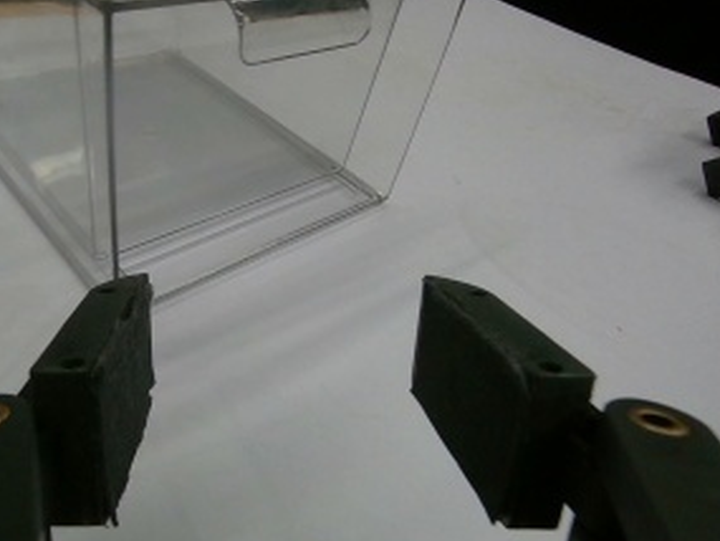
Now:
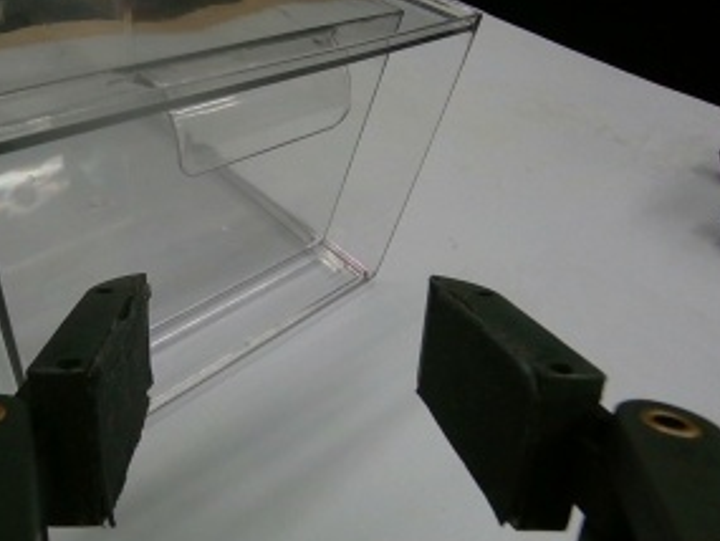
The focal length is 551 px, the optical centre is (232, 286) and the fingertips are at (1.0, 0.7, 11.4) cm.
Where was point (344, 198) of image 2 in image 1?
[358, 140]
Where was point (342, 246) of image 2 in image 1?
[357, 174]
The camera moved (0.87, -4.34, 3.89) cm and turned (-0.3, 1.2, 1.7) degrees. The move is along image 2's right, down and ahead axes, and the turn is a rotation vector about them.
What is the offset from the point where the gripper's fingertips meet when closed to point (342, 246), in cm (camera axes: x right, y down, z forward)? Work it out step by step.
Same point in image 1: (357, 174)
Lens distortion: small
With the camera's turn undone = (357, 174) rotated by (0.3, -1.2, -1.7) degrees = (342, 168)
Parallax in y = 168 − 246 = -78 px
Pixels from centre = 168 − 286 = -118 px
Depth = (focal length × move down − pixels from centre × move ahead) ÷ parallax = (551 × (-4.34) − (-118) × 3.89) ÷ (-78) = (-2391.34 − (-459.02)) ÷ (-78) = -1932.32 ÷ (-78) = 24.8 cm
Right of the camera = (x − centre x) × depth ÷ focal length = (342 − 232) × 24.8 ÷ 551 = 5.0 cm
Down from the camera = (y − centre y) × depth ÷ focal length = (246 − 286) × 24.8 ÷ 551 = -1.8 cm
From the fingertips = (right, down, depth) − fingertips = (5.0, -1.8, 24.8) − (1.0, 0.7, 11.4) = (4.0, -2.5, 13.4) cm
Between the fingers? no
